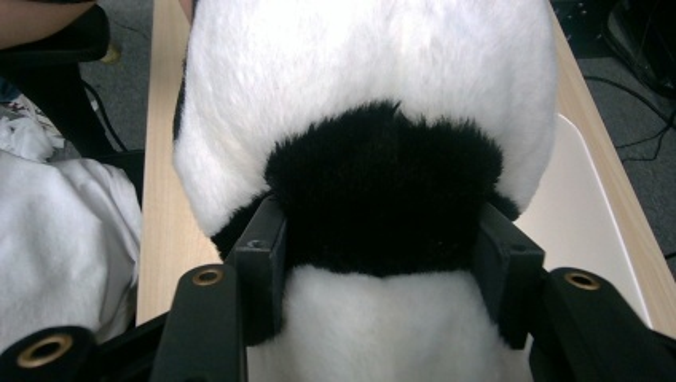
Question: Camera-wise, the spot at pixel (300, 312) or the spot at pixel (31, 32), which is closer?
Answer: the spot at pixel (300, 312)

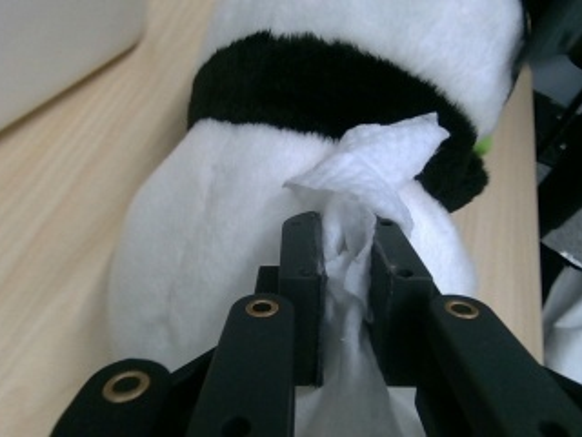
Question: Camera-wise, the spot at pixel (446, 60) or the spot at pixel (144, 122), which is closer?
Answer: the spot at pixel (446, 60)

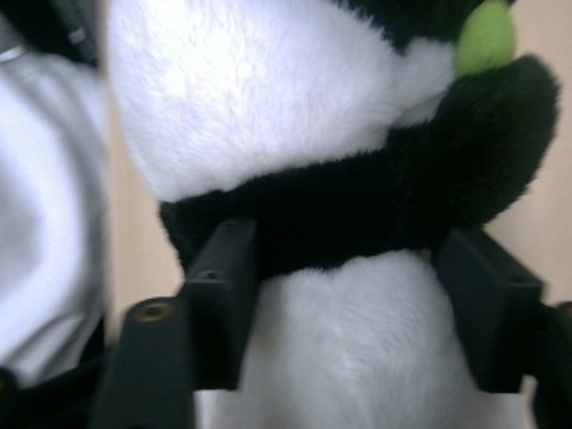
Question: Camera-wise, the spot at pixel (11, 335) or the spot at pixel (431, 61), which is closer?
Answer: the spot at pixel (431, 61)

